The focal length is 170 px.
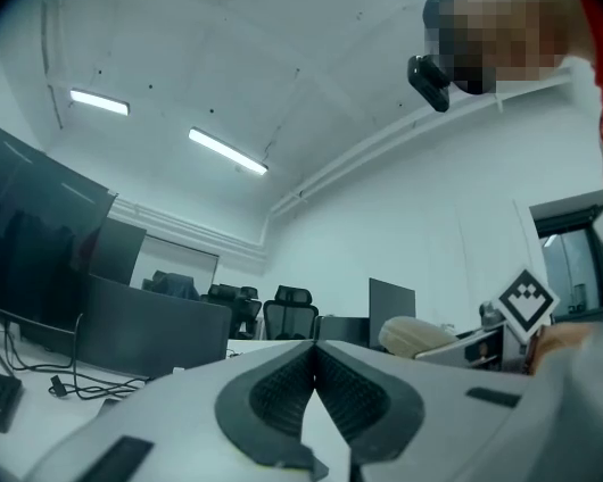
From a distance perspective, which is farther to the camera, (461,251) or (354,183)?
(354,183)

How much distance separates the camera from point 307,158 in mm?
2689

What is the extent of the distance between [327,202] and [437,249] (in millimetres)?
1745

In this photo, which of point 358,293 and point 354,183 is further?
point 354,183

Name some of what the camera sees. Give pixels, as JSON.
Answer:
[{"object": "glasses case", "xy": [415, 334]}]

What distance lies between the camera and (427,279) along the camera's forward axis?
125.9 cm

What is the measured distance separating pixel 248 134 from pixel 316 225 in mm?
1785

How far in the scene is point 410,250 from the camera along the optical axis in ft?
4.803

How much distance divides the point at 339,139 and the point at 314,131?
0.379 m

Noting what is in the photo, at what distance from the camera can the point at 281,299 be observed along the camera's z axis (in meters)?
1.441

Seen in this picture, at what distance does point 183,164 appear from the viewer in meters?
2.881

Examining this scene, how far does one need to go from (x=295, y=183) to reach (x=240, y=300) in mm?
2283

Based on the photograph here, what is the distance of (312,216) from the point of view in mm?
2856

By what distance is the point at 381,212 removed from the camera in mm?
1851

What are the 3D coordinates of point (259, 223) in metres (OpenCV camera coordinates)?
(-0.934, -0.401, 3.815)

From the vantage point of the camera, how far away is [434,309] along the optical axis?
1124 millimetres

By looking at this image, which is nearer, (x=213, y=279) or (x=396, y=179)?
(x=396, y=179)

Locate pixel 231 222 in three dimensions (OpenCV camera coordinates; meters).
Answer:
(-1.452, -0.400, 3.446)
